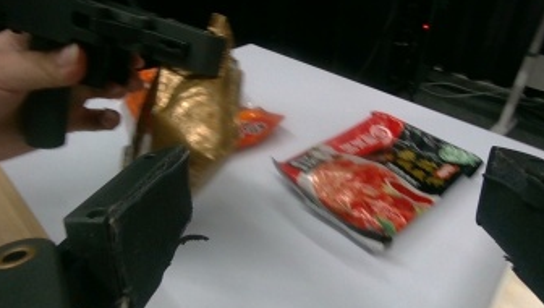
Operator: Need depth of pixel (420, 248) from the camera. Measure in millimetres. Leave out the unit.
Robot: 322
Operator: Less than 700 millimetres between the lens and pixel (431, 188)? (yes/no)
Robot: Yes
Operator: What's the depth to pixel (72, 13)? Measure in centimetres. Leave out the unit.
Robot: 19.1
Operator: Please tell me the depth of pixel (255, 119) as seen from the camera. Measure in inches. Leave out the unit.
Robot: 19.6
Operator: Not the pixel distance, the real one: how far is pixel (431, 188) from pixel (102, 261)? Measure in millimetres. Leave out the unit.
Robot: 351
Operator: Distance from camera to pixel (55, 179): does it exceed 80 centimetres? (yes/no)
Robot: No
